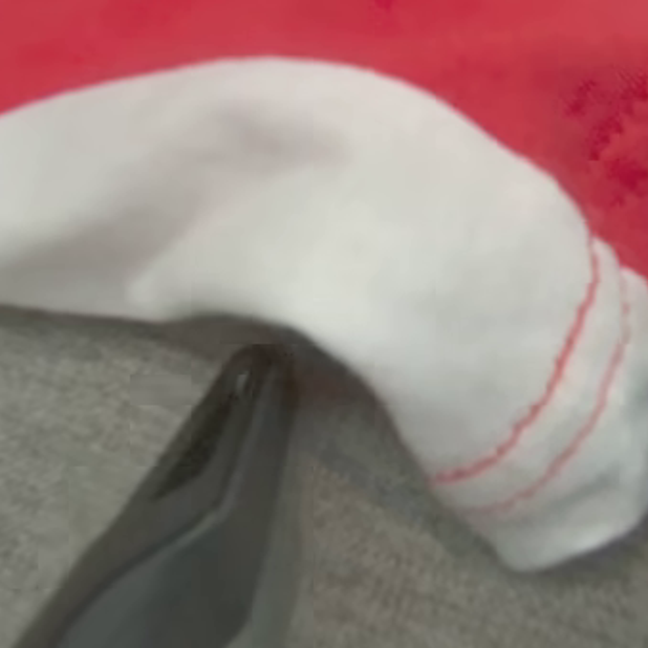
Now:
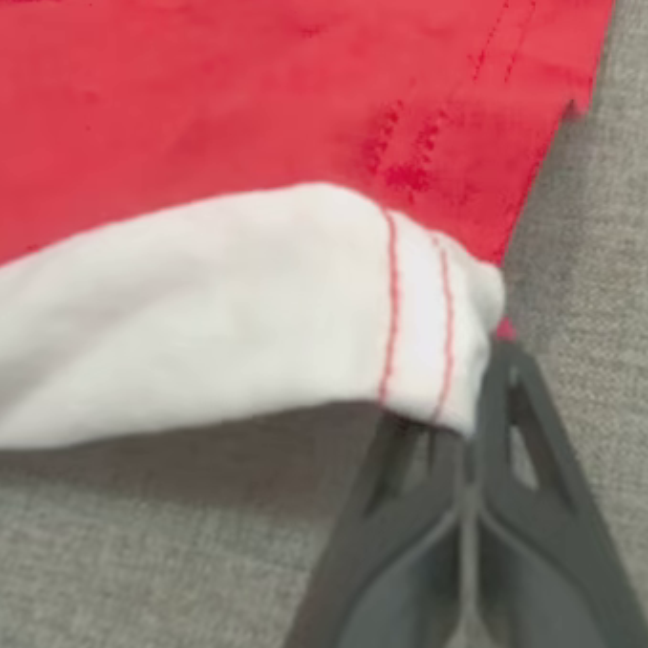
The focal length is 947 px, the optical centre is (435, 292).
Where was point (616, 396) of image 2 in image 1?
out of view
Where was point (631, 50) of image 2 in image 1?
out of view
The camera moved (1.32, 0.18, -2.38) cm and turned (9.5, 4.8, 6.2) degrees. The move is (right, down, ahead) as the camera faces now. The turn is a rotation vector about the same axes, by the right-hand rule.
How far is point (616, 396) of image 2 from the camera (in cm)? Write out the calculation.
In image 1: out of view, so can't triangulate
Depth ~ 12.3 cm
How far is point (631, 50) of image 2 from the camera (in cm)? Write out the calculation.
In image 1: out of view, so can't triangulate
Depth ~ 15.8 cm
